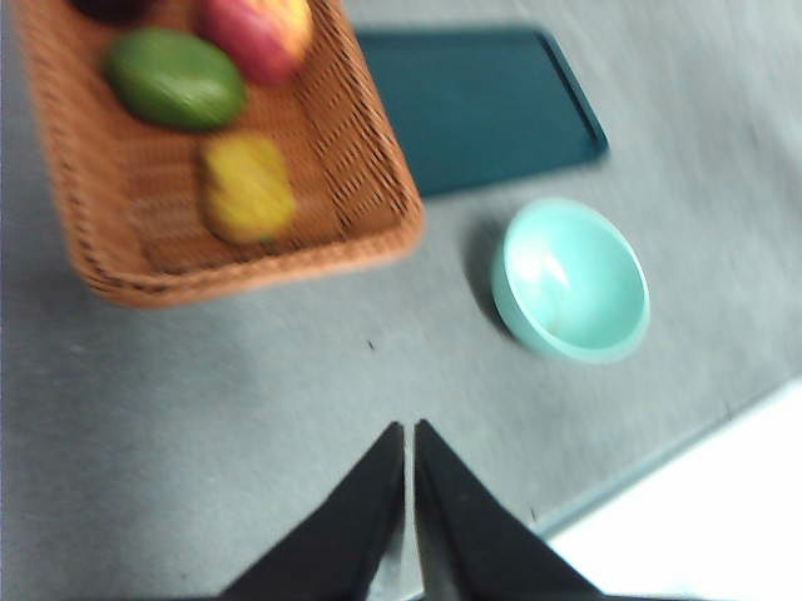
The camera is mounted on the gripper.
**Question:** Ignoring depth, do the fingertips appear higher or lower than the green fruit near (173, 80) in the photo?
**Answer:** Lower.

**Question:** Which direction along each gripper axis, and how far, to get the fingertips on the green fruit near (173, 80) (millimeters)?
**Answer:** left: 139 / up: 75 / forward: 253

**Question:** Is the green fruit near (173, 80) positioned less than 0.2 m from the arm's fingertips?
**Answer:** No.

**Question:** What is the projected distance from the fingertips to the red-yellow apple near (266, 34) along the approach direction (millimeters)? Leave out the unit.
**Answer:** 292

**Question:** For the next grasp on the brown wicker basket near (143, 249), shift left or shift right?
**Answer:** left

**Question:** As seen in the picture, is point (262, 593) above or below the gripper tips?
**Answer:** Below.

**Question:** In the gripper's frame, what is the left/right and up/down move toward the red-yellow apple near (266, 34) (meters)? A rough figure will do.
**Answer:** left: 0.09 / up: 0.10

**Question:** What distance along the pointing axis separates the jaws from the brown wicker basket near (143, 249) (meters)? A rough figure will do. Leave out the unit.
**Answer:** 0.22

